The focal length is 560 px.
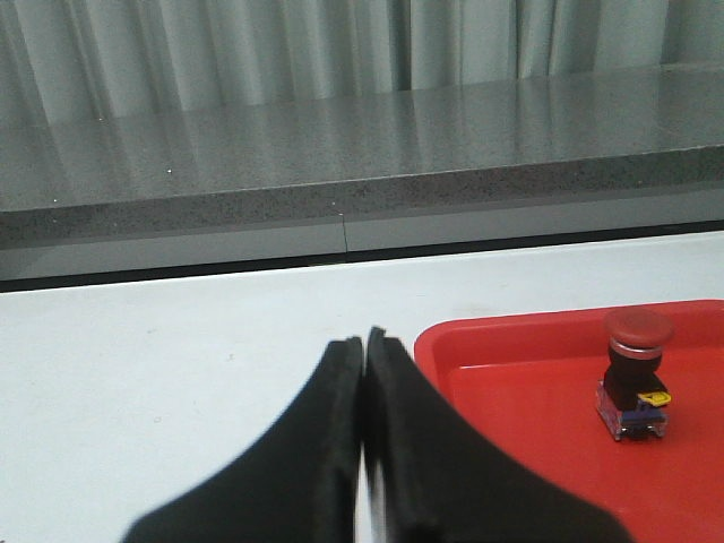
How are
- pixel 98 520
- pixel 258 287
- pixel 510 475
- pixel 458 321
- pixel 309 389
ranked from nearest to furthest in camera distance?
pixel 510 475 → pixel 309 389 → pixel 98 520 → pixel 458 321 → pixel 258 287

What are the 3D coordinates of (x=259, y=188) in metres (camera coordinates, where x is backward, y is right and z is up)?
(-0.597, -0.110, 0.065)

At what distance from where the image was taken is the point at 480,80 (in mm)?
1119

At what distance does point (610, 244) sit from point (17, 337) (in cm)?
61.1

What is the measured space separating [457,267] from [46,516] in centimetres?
41.4

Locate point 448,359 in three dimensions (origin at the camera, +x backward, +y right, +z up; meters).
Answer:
(-0.432, 0.066, -0.085)

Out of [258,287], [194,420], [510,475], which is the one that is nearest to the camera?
[510,475]

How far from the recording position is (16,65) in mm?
1075

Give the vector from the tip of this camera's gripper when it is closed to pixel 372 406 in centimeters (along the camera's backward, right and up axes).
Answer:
(1.4, 0.2, 0.4)

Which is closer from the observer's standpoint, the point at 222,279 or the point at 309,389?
the point at 309,389

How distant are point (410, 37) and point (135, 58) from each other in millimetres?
531

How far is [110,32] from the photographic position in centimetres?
104.5

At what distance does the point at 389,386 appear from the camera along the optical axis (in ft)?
0.295

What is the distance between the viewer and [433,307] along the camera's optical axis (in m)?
0.527

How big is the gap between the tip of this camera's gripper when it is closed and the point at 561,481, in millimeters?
262

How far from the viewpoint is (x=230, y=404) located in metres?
0.423

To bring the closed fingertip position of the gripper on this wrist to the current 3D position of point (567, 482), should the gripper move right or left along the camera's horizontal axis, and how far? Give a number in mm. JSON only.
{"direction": "right", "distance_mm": 119}

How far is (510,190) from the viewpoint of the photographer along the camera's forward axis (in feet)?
1.946

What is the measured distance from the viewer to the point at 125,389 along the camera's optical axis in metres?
0.449

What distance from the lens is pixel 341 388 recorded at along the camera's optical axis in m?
0.090

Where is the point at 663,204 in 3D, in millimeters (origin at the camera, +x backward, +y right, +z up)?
(-597, 319, 47)

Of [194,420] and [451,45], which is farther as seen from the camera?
[451,45]

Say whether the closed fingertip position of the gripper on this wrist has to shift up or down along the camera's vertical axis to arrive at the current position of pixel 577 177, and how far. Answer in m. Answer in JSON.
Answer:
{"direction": "up", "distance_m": 0.108}

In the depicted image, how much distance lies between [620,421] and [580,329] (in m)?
0.096

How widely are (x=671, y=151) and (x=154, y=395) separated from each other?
544 millimetres

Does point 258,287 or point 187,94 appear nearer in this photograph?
point 258,287

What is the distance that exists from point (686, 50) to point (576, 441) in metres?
1.069
